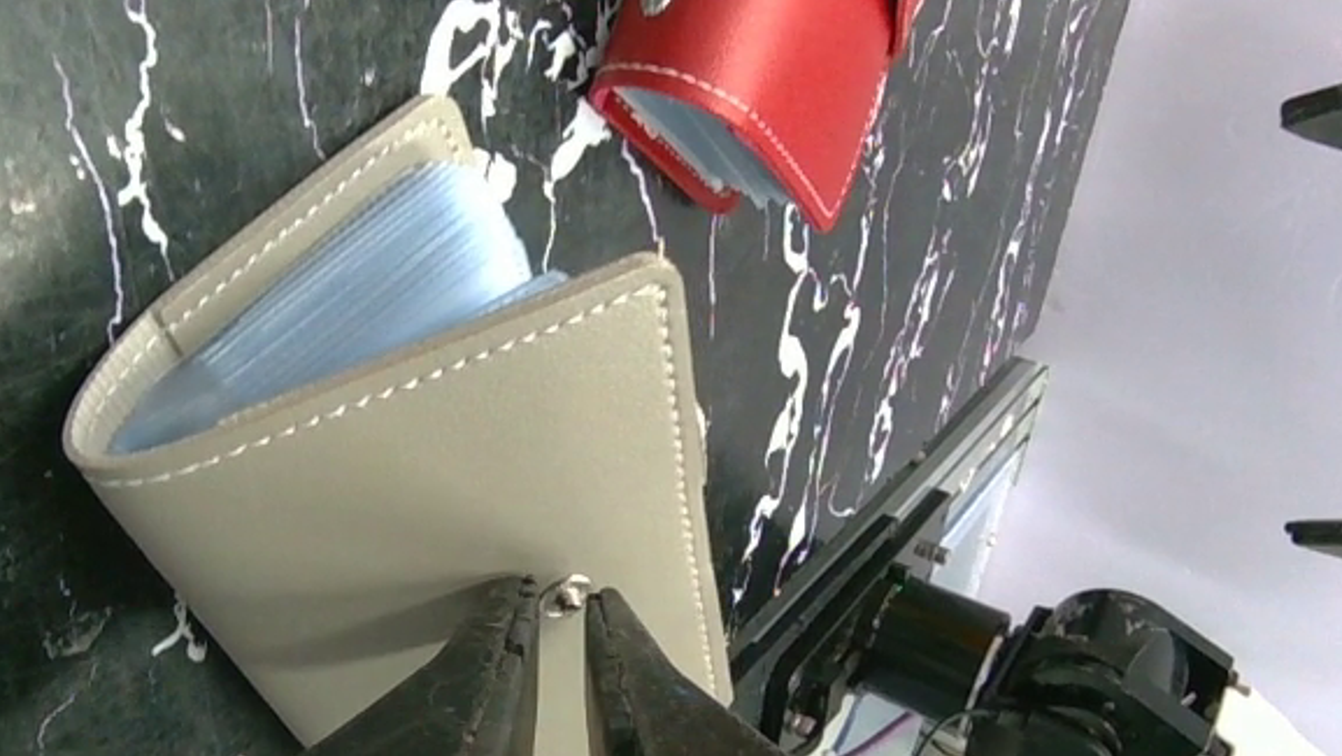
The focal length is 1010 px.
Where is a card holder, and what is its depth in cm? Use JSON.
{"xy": [450, 464], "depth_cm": 12.9}
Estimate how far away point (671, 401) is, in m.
0.136
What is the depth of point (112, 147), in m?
0.119
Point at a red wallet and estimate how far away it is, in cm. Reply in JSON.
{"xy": [773, 1], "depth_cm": 17.3}
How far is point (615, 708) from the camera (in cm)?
9.7
